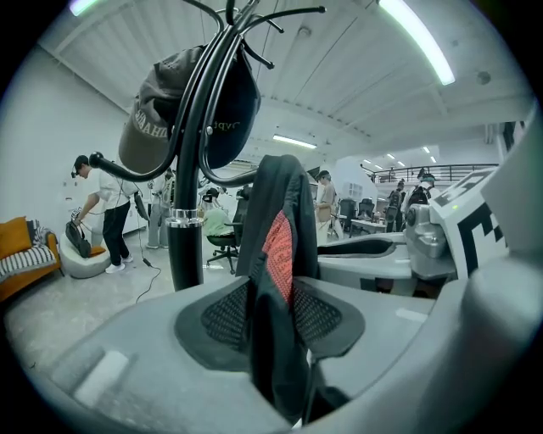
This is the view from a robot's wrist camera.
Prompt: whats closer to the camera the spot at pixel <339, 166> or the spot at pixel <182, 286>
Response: the spot at pixel <182, 286>

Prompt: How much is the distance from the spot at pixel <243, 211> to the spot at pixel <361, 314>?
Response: 1.99 m

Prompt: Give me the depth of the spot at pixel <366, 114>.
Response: 1.77 m

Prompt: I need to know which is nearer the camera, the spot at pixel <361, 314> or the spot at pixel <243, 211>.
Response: the spot at pixel <361, 314>

